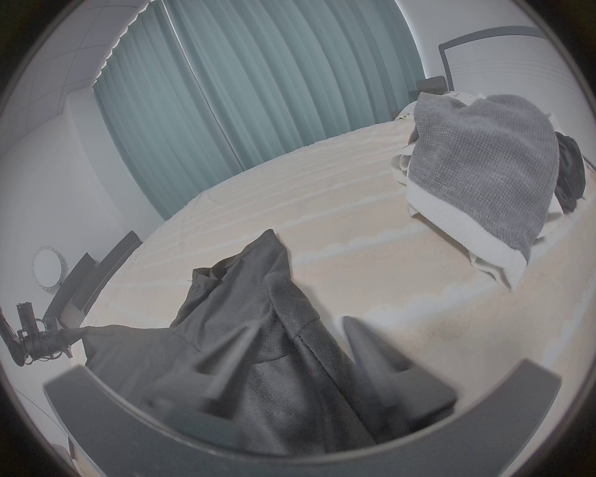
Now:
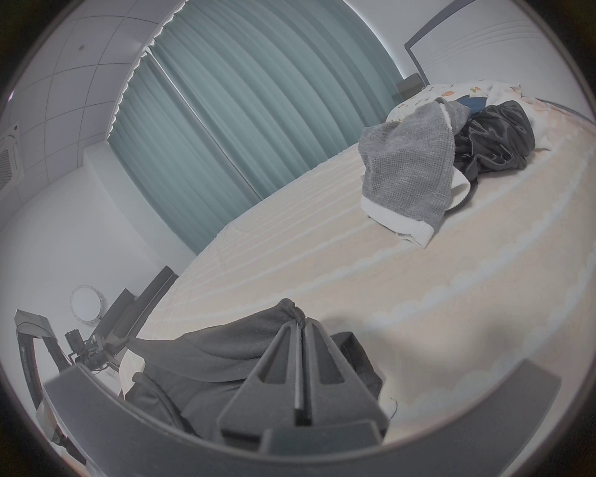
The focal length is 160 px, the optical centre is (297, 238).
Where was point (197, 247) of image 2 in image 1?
[167, 213]
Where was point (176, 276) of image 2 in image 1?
[139, 243]
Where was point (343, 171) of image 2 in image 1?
[353, 151]
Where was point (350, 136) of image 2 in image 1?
[355, 120]
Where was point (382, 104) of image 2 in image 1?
[397, 97]
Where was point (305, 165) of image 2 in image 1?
[300, 142]
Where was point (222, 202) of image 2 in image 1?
[201, 167]
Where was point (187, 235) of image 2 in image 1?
[158, 200]
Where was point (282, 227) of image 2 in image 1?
[266, 206]
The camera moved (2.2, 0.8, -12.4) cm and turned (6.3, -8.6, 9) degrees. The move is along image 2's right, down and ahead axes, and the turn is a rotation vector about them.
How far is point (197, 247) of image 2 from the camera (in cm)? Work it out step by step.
Match in image 1: (167, 213)
Lens distortion: too large to triangulate
Depth ≈ 217.4 cm
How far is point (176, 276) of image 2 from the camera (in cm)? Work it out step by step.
Match in image 1: (139, 243)
Lens distortion: too large to triangulate
Depth ≈ 191.2 cm
